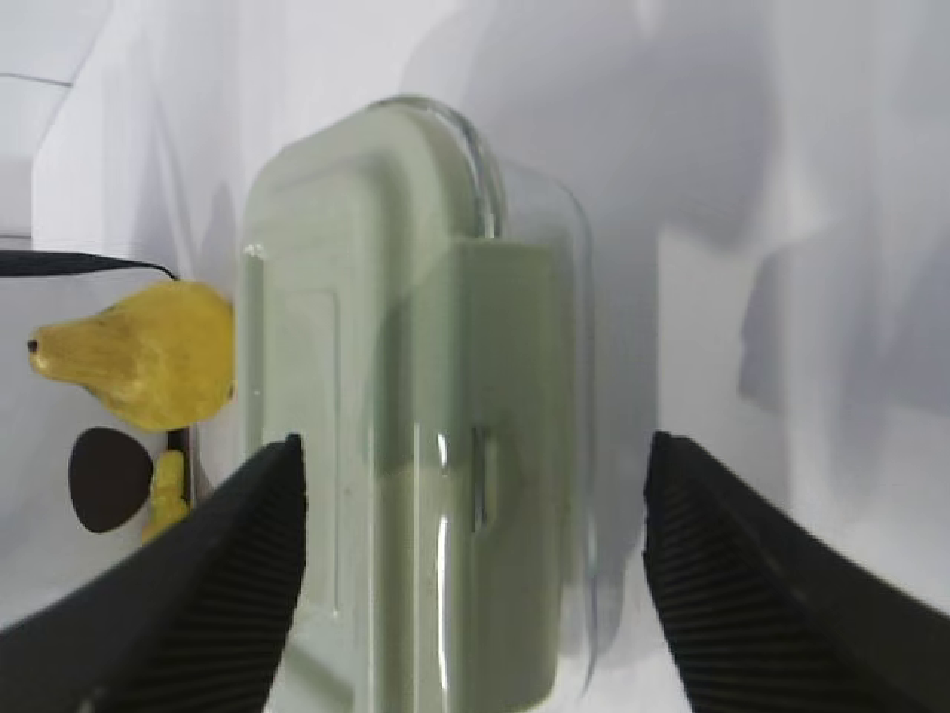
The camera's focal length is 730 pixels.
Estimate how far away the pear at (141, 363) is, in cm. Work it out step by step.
Physical size ≈ 6.3 cm
Edge pixels: (117, 301), (167, 431)
Size in pixels = √((167 − 117)² + (431 − 301)²) = 139 px
Depth = focal length × physical size ÷ size in pixels = 730 × 6.3 ÷ 139 = 33.1 cm
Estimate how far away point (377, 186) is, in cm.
13.8
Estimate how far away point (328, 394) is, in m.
0.156
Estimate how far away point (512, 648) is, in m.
0.134
